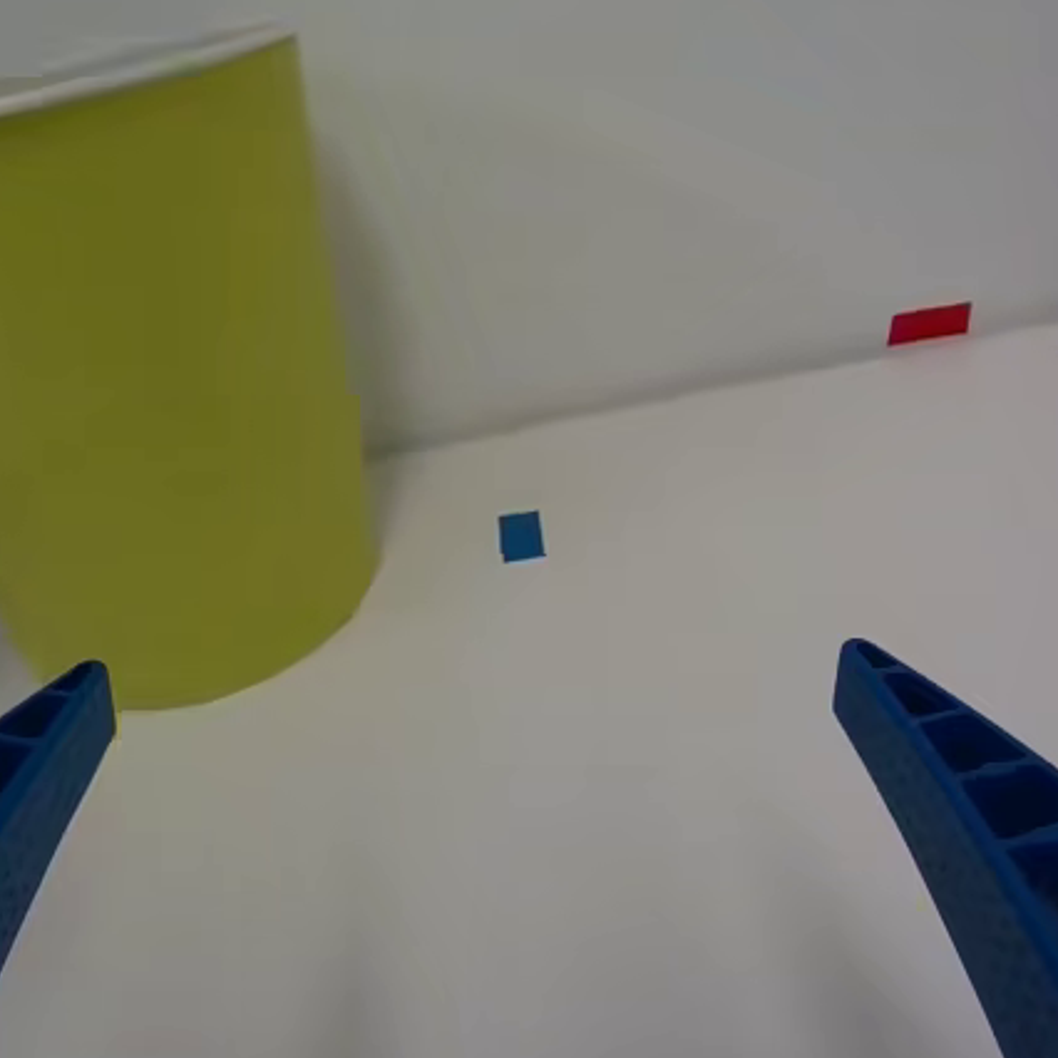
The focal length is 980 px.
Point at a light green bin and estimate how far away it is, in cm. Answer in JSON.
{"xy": [117, 371], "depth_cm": 31.1}
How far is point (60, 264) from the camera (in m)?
0.288
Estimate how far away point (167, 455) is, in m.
0.331
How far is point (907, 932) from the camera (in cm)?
24.8
